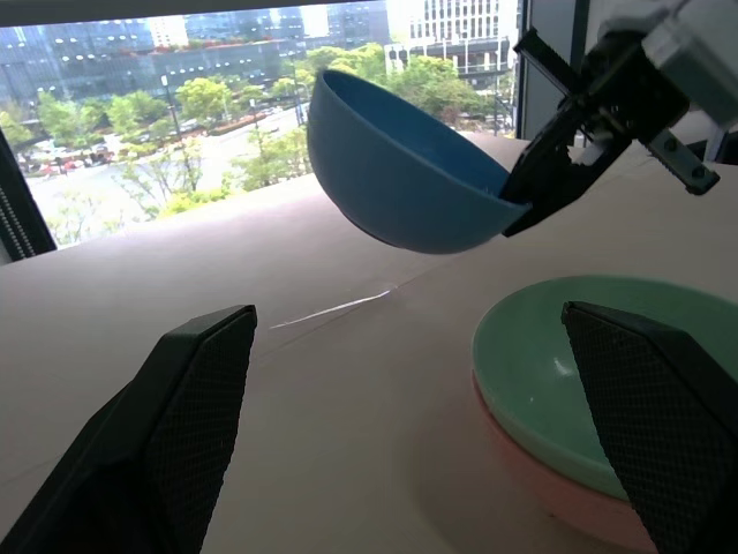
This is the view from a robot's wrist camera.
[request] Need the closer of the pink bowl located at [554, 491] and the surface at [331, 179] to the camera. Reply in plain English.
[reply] The pink bowl located at [554, 491] sits closer.
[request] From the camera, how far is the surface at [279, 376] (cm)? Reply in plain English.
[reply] The surface at [279, 376] sits about 31.2 centimeters away.
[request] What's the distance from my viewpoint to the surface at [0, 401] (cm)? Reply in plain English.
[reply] I'd estimate 32.3 centimeters.
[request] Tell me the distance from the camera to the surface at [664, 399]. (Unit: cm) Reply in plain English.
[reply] Maybe 7.0 centimeters.
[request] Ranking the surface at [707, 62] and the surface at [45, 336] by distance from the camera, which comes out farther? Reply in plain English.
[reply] The surface at [45, 336] is the more distant one.
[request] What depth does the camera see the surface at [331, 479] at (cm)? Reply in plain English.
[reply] About 23.4 centimeters from the camera.
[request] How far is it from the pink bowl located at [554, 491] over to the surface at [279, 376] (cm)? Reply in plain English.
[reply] 19.2 centimeters
